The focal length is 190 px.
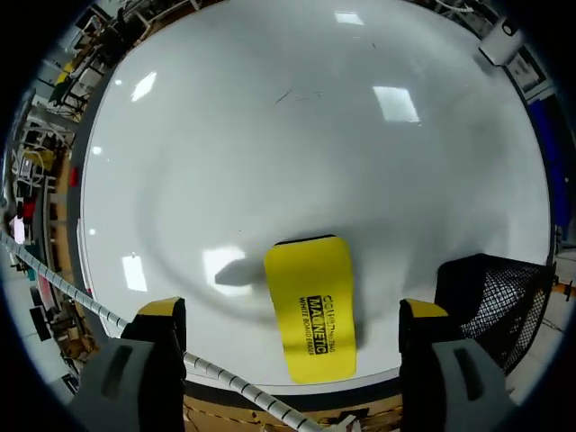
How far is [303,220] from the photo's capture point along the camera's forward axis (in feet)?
0.425

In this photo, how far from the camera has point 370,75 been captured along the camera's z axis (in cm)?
12.5

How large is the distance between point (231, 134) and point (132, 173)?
4.86 inches

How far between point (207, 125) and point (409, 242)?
0.189 metres

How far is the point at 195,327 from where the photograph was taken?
137mm

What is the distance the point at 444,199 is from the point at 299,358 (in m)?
0.165

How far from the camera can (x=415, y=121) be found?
0.122 m

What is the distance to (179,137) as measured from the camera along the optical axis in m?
0.139

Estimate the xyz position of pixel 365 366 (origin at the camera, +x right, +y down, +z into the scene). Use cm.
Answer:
(6.7, 13.4, 12.5)

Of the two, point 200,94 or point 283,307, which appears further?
point 200,94

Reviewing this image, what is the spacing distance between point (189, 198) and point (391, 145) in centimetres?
16.6

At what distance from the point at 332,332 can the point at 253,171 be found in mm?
122

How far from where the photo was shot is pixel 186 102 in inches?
5.49

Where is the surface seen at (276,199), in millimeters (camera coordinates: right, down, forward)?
(-11, -14, 131)

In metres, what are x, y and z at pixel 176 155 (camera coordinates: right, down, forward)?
(-0.103, -0.058, 0.138)

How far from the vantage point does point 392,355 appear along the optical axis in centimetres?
12.3

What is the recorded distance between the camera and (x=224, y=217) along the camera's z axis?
134 millimetres

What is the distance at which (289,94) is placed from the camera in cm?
13.1

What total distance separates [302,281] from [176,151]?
149 mm

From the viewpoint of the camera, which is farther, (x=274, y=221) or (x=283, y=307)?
(x=274, y=221)
